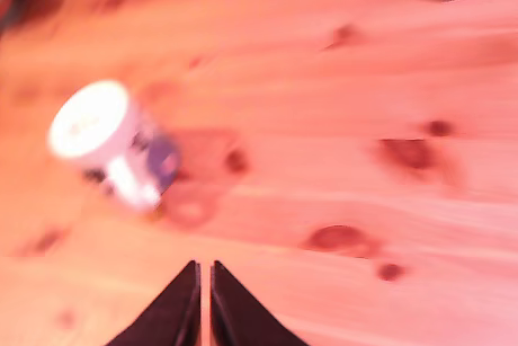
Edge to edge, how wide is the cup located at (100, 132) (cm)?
Roughly 7.0 cm

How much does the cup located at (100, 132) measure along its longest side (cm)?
Roughly 11.0 cm

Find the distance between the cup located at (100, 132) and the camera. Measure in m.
Roughly 0.394 m

